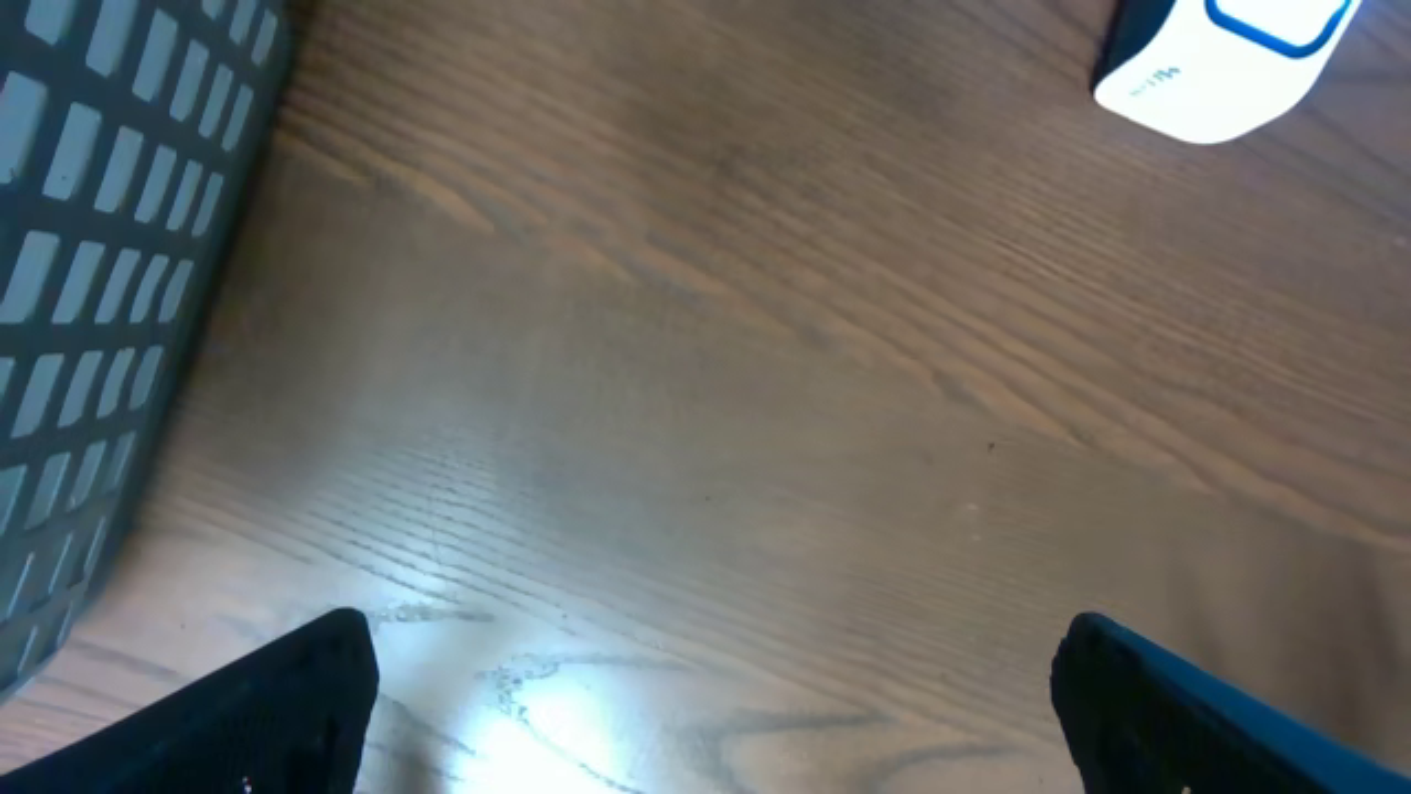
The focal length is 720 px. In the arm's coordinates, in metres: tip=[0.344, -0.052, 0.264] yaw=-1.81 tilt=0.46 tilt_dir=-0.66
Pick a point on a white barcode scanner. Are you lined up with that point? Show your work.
White barcode scanner: at (1213, 62)
Spot straight below the gripper: (600, 442)
Offset right in the image ~ 0.297 m
Offset up in the image ~ 0.193 m
Image right, in the arm's axes = (cos(yaw), sin(yaw)) = (cos(-1.81), sin(-1.81)) = (-0.237, -0.972)
Image up, in the arm's axes = (-sin(yaw), cos(yaw)) = (0.972, -0.237)
Move = offset right * image right + offset up * image up = 0.297 * (-0.237, -0.972) + 0.193 * (0.972, -0.237) = (0.117, -0.334) m
Goal = tip + move = (0.344, -0.052) + (0.117, -0.334) = (0.461, -0.386) m
Distance to move = sqrt(0.117**2 + (-0.334)**2) = 0.354 m
Lined up (within 0.02 m)? 0.354 >= 0.02, so no
